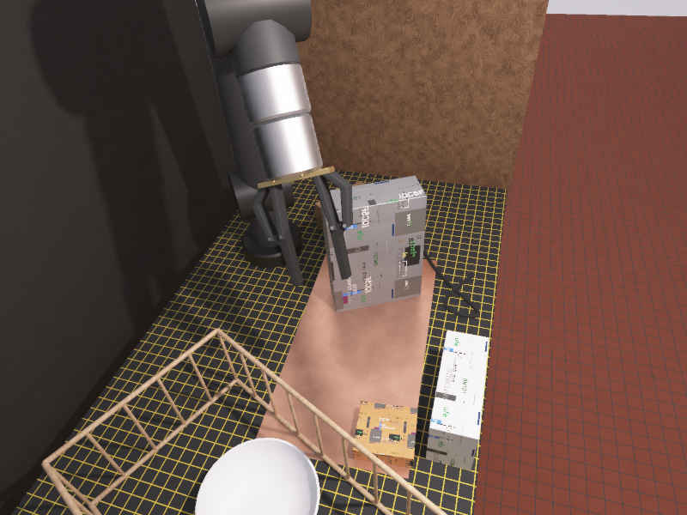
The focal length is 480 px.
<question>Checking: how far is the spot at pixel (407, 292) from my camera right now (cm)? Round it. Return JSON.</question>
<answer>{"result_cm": 87}</answer>
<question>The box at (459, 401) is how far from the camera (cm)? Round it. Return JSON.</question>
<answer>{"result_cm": 63}</answer>
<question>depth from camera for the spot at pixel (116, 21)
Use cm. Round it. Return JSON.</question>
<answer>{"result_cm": 84}</answer>
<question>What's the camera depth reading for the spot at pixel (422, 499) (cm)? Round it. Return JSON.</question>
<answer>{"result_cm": 50}</answer>
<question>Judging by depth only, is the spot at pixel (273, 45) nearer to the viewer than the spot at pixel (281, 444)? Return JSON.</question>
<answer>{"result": true}</answer>
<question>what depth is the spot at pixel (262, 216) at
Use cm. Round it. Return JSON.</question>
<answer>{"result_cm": 56}</answer>
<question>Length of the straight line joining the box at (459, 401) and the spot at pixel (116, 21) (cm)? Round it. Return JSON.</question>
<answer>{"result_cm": 84}</answer>
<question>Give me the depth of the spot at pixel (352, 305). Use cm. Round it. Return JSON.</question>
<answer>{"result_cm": 87}</answer>
